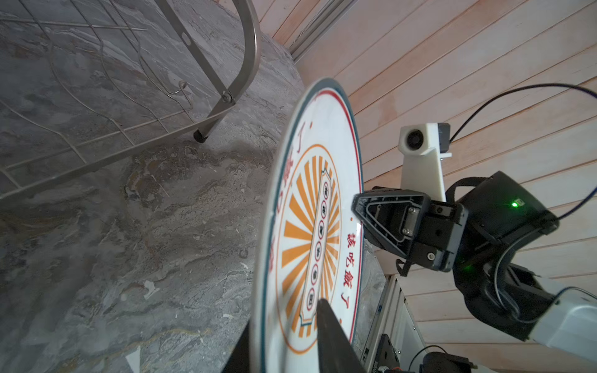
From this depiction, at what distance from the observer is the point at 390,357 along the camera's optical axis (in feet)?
1.408

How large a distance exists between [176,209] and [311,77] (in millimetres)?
566

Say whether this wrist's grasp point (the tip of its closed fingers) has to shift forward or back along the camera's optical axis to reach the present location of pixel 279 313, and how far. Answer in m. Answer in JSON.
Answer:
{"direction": "back", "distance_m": 0.023}

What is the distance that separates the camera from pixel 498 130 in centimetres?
45.9

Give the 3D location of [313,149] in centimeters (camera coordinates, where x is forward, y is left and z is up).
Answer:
(10.3, -1.0, 1.9)

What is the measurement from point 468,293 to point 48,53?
49.3 centimetres

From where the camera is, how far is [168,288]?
191 millimetres

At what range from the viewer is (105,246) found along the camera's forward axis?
169mm

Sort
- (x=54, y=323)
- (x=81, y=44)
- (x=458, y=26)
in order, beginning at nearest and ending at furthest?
1. (x=54, y=323)
2. (x=81, y=44)
3. (x=458, y=26)

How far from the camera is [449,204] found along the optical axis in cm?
21.4

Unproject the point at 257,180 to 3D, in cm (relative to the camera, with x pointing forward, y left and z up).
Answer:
(32.8, 5.6, 1.5)

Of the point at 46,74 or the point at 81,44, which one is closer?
the point at 46,74

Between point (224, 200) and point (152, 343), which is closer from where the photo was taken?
point (152, 343)

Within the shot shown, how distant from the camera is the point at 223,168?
28.5 centimetres

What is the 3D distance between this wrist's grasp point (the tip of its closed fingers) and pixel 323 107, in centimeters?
9.2

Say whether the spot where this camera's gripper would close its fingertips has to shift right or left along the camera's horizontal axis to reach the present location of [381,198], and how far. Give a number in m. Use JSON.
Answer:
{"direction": "right", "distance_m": 0.085}

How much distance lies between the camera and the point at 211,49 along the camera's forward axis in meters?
0.351

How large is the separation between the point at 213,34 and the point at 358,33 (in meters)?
0.388

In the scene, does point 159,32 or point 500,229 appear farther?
point 159,32

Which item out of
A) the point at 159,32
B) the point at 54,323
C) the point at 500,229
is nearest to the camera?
the point at 54,323

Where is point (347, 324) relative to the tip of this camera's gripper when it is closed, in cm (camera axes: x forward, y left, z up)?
(7.8, -4.5, -5.3)

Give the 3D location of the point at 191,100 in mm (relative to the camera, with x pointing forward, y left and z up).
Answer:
(283, 138, 114)

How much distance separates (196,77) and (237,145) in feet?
0.350

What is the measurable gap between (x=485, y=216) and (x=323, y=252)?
237 millimetres

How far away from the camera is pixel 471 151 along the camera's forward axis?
488 mm

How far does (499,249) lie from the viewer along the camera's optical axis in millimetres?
237

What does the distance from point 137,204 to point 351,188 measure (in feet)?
0.647
